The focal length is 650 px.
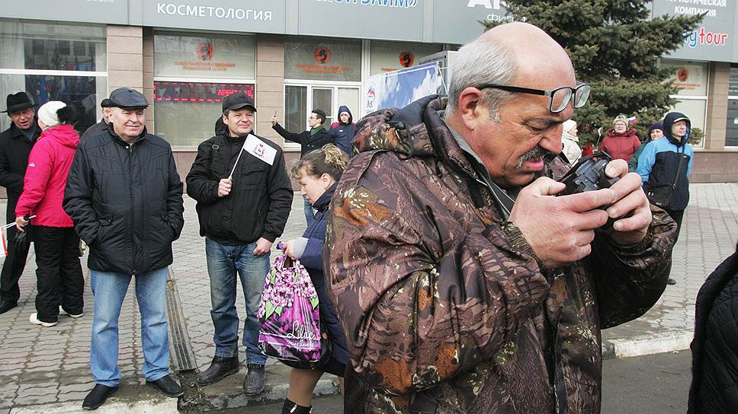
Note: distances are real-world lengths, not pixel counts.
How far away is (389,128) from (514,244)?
18.7 inches

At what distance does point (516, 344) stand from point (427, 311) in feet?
1.21

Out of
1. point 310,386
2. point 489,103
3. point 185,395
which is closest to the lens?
point 489,103

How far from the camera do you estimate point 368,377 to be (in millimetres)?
1571

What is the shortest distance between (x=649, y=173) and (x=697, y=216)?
21.2 feet

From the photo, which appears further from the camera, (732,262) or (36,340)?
(36,340)

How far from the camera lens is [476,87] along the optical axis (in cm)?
172

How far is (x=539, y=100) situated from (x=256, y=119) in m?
14.3

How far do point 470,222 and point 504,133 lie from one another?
10.7 inches

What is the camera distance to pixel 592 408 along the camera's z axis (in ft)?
6.17

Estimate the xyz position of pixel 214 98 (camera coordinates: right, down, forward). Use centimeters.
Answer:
(-370, -260, 1551)

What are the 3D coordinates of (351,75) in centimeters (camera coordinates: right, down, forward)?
(-46, -337, 1659)

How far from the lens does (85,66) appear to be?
14227 mm

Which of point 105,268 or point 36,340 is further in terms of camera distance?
point 36,340

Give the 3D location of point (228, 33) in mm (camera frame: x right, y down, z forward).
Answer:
(-3332, -4108, 15320)

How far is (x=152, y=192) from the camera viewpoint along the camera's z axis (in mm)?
4465

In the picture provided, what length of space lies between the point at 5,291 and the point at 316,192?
4233 mm

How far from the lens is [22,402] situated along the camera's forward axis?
170 inches

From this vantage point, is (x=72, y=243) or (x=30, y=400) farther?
(x=72, y=243)

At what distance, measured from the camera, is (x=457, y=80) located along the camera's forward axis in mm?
1784

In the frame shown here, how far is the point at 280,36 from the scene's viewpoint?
15.5 m

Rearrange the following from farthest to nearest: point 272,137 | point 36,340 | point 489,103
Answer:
point 272,137 > point 36,340 > point 489,103

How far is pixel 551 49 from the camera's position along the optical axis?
1.70m
